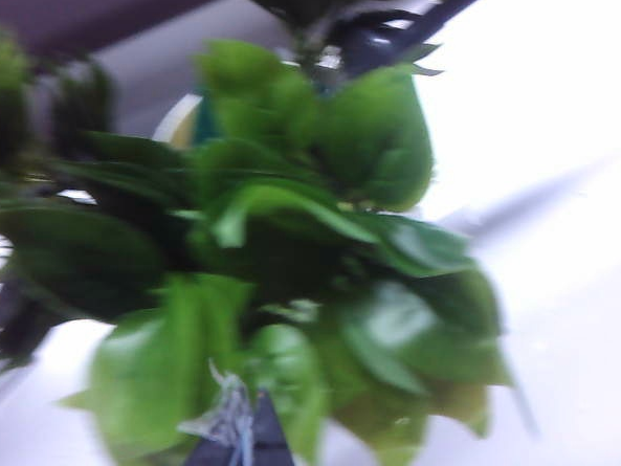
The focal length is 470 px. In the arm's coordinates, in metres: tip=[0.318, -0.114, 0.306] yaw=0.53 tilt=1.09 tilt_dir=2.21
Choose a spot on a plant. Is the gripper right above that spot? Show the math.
Plant: at (257, 251)
Going straight down, the gripper lands at: (301, 448)
Gap right in the picture ≈ -0.013 m
Gap up in the picture ≈ 0.059 m
Picture right, in the arm's axes = (cos(yaw), sin(yaw)) = (cos(0.53), sin(0.53)) = (0.863, 0.506)
Picture up, in the arm's axes = (-sin(yaw), cos(yaw)) = (-0.506, 0.863)
Move = gap right × picture right + gap up × picture up = -0.013 × (0.863, 0.506) + 0.059 × (-0.506, 0.863) = (-0.041, 0.044) m
New position = tip + move = (0.318, -0.114) + (-0.041, 0.044) = (0.277, -0.070) m
Distance to move = √((-0.041)² + 0.044²) = 0.060 m
Lined up (within 0.02 m)? 0.060 ≥ 0.02, so no
